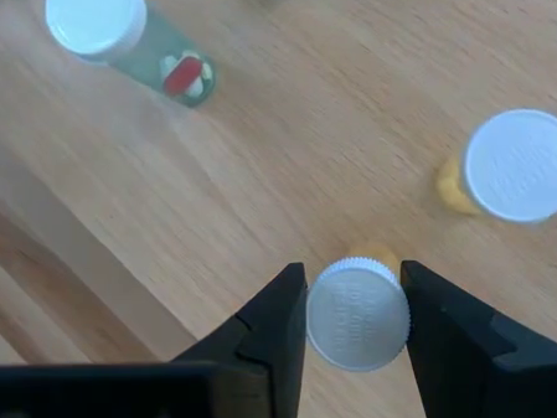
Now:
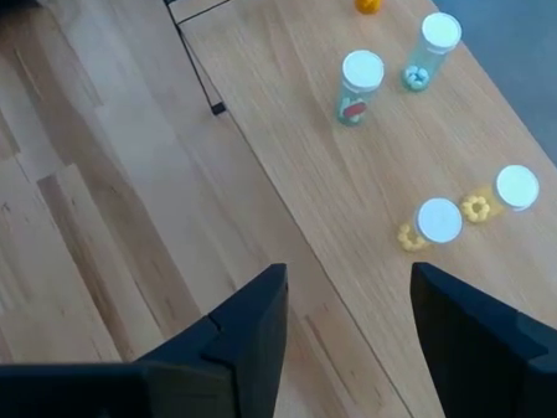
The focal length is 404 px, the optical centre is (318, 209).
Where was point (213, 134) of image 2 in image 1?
hidden
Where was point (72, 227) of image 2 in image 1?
[1, 314]
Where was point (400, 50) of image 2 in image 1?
out of view
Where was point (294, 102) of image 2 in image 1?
[99, 96]
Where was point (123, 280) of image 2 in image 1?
[76, 360]
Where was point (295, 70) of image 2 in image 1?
hidden
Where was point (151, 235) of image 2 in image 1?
[86, 297]
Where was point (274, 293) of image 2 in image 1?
on the gripper
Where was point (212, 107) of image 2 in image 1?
hidden
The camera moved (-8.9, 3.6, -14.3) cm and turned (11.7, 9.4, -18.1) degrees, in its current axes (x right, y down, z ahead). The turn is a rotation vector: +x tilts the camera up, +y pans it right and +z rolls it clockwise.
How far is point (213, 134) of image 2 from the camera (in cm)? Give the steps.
Same point in image 1: hidden, so can't triangulate
Depth ~ 45.0 cm
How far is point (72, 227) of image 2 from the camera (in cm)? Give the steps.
Same point in image 1: (1, 314)
Lens distortion: small
Without the rotation = (1, 314) rotated by (-11.7, -9.4, 18.1) degrees = (-183, 289)
Shift in x = -183 - 72 = -255 px
Pixels from centre = -183 - 318 = -501 px
Depth = (focal length * move right - pixels from centre * move ahead) / shift = (404 * (-8.9) - (-501) * (-14.3)) / (-255) = (-3595.6 - 7164.3) / (-255) = -10759.9 / (-255) = 42.2 cm
